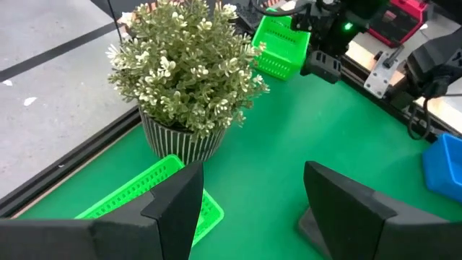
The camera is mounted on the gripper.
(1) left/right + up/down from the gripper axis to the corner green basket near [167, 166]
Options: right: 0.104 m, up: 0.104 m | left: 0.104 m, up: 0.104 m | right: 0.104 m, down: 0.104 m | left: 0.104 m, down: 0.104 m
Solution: left: 0.104 m, down: 0.104 m
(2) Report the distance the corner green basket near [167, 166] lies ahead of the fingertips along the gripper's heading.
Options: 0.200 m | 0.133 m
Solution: 0.200 m
